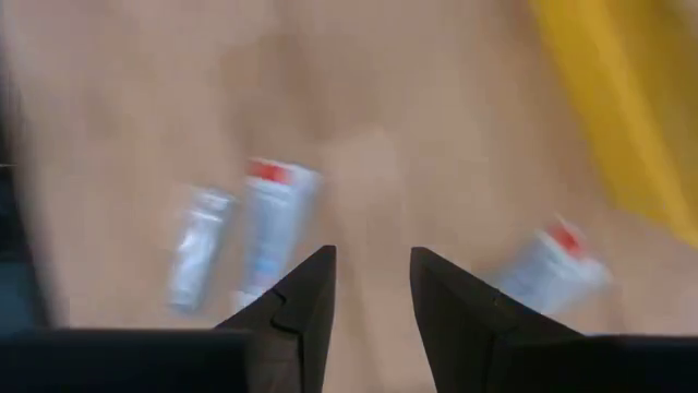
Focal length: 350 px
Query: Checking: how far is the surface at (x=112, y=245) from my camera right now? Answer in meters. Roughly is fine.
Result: 0.23
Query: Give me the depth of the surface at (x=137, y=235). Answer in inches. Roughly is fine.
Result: 9
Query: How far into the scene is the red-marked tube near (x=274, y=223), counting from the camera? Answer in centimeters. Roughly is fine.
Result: 20
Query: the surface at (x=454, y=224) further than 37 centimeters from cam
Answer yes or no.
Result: No.
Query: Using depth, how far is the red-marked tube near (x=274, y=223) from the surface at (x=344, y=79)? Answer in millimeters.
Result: 94
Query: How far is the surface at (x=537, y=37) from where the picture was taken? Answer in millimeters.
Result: 197
